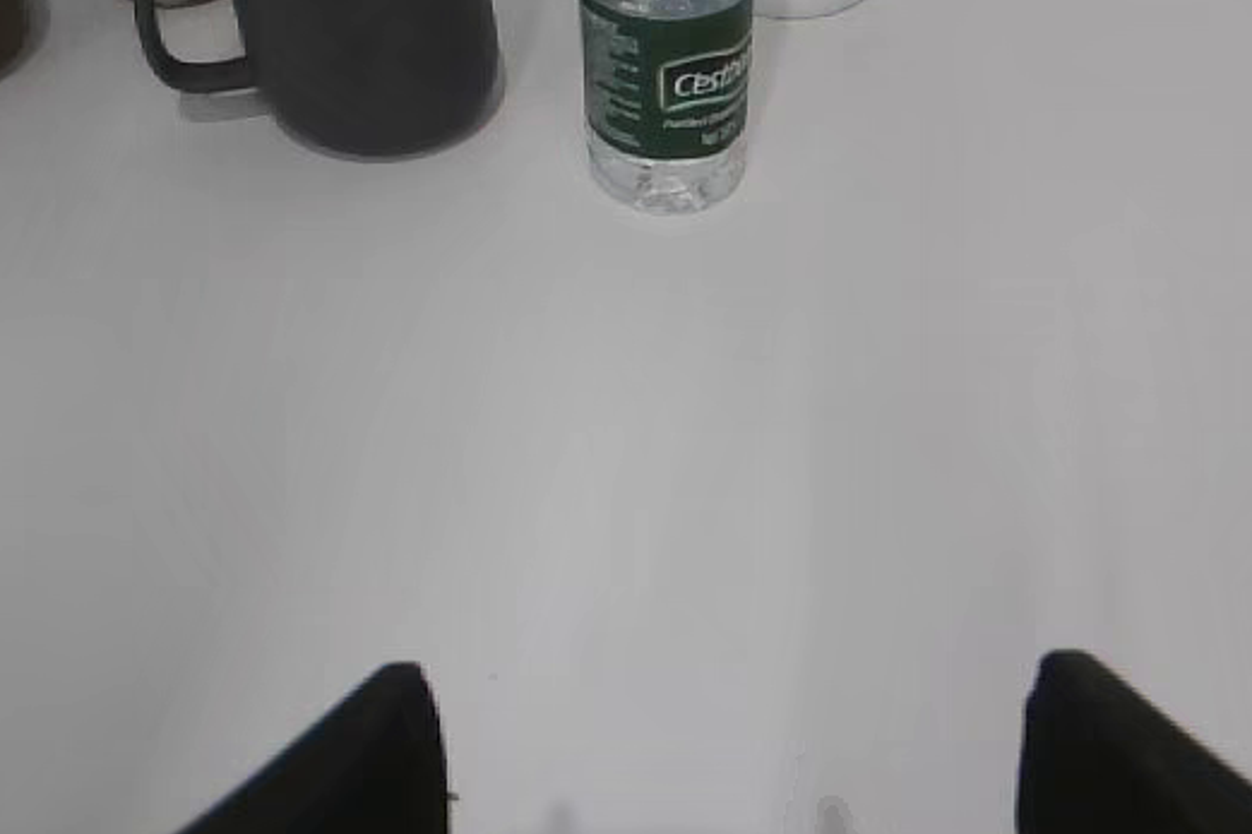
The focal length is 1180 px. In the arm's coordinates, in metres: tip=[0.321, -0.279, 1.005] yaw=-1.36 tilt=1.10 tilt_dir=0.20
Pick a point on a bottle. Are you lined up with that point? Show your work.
Bottle: pixel (664, 32)
Spot straight below the gripper: below the image
Offset right in the image ~ -0.017 m
Offset up in the image ~ 0.282 m
Image right, in the arm's axes = (cos(yaw), sin(yaw)) = (cos(-1.36), sin(-1.36)) = (0.209, -0.978)
Image up, in the arm's axes = (-sin(yaw), cos(yaw)) = (0.978, 0.209)
Move = offset right * image right + offset up * image up = -0.017 * (0.209, -0.978) + 0.282 * (0.978, 0.209) = (0.272, 0.076) m
New position = tip + move = (0.321, -0.279) + (0.272, 0.076) = (0.593, -0.203) m
Length of the move = sqrt(0.272**2 + 0.076**2) = 0.282 m
Lined up (within 0.02 m)? 0.282 >= 0.02, so no
